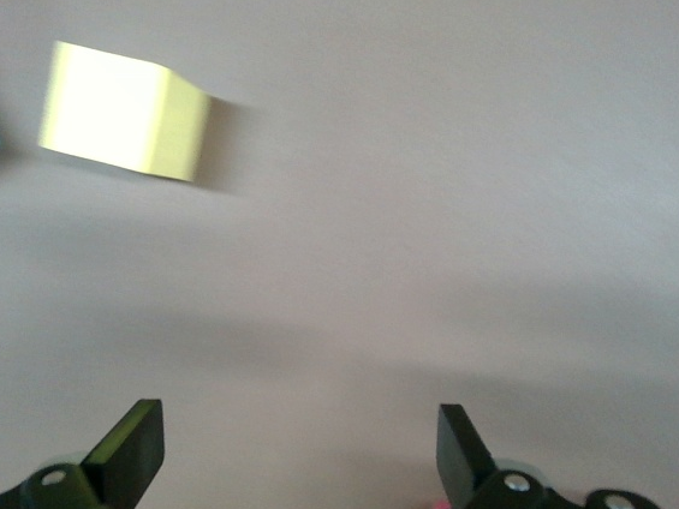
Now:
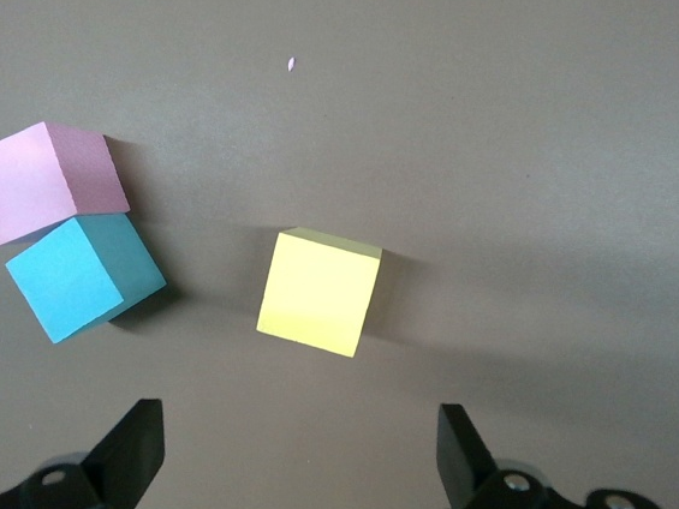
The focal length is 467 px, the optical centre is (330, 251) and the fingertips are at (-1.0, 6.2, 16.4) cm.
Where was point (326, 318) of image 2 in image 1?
[115, 133]
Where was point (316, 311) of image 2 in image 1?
[106, 126]
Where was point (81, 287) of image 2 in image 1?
out of view
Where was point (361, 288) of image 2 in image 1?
[148, 98]
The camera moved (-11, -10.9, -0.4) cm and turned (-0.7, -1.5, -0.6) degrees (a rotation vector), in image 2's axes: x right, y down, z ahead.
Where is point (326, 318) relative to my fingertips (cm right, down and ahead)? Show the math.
In image 1: (115, 133)
Lens distortion: small
Without the rotation = (115, 133) rotated by (0.7, 1.5, 0.6) degrees = (130, 126)
Disparity in x = 130 - 326 = -196 px
Pixels from centre = 130 - 330 = -200 px
Depth = (focal length * move right - pixels from centre * move ahead) / disparity = (467 * (-11) - (-200) * (-0.4)) / (-196) = (-5137 - 80) / (-196) = -5217 / (-196) = 26.6 cm
Right of the camera = (x - centre x) * depth / focal length = (326 - 330) * 26.6 / 467 = -0.2 cm
Down from the camera = (y - centre y) * depth / focal length = (318 - 251) * 26.6 / 467 = 3.8 cm
From the fingertips = (right, down, depth) - fingertips = (-0.2, 3.8, 26.6) - (-1.0, 6.2, 16.4) = (0.8, -2.4, 10.2) cm
Between the fingers? no
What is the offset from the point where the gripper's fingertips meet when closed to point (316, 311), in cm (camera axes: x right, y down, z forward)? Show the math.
In image 1: (106, 126)
Lens distortion: small
Without the rotation = (106, 126) rotated by (0.7, 1.5, 0.6) degrees = (121, 119)
Disparity in x = 121 - 316 = -195 px
Pixels from centre = 121 - 330 = -209 px
Depth = (focal length * move right - pixels from centre * move ahead) / disparity = (467 * (-11) - (-209) * (-0.4)) / (-195) = (-5137 - 83.6) / (-195) = -5220.6 / (-195) = 26.8 cm
Right of the camera = (x - centre x) * depth / focal length = (316 - 330) * 26.8 / 467 = -0.8 cm
Down from the camera = (y - centre y) * depth / focal length = (311 - 251) * 26.8 / 467 = 3.4 cm
From the fingertips = (right, down, depth) - fingertips = (-0.8, 3.4, 26.8) - (-1.0, 6.2, 16.4) = (0.2, -2.8, 10.4) cm
Between the fingers? no
